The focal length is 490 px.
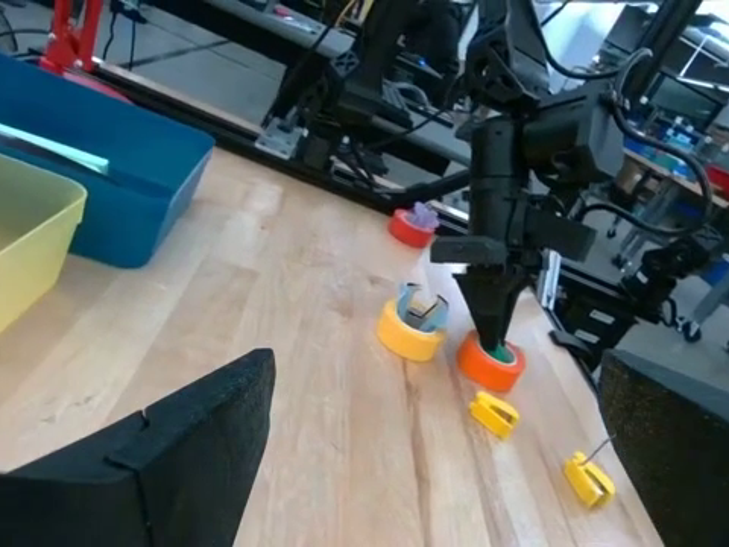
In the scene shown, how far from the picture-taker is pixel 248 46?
3.217 ft

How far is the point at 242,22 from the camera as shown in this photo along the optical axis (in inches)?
37.74

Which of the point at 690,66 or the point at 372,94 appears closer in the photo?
the point at 372,94

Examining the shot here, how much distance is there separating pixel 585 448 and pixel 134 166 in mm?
511

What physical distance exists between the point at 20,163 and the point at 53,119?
0.20 m

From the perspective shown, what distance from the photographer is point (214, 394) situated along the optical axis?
0.08 m

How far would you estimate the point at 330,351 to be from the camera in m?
0.40

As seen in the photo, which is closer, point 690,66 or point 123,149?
point 123,149

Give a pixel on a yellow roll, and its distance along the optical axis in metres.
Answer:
(407, 333), 0.425 metres

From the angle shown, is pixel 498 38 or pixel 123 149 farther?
pixel 123 149

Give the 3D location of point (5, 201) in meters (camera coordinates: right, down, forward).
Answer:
(-0.235, -0.047, 0.330)

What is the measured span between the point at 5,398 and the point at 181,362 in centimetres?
9.4

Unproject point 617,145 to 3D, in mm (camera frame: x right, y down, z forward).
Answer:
(207, -105, 393)

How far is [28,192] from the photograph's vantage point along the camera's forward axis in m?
0.33

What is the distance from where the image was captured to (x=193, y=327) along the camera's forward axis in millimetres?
357

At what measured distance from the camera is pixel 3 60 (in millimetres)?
464

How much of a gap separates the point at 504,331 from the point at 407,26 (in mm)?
425

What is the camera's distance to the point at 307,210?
24.57 inches
